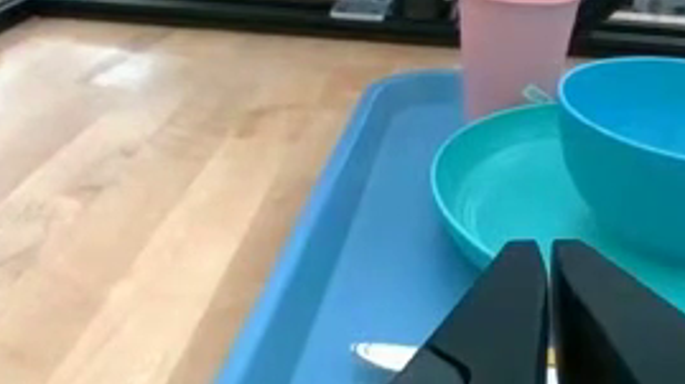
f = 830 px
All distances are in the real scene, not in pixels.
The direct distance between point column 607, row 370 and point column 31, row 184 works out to 48 cm.
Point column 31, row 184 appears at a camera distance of 51 cm.
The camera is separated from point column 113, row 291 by 41 cm.
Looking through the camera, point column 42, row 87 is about 65 cm away.
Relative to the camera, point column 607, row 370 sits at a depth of 8 cm.
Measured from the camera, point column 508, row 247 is 10 cm away.
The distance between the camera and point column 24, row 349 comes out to 38 cm.
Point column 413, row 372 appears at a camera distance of 7 cm.
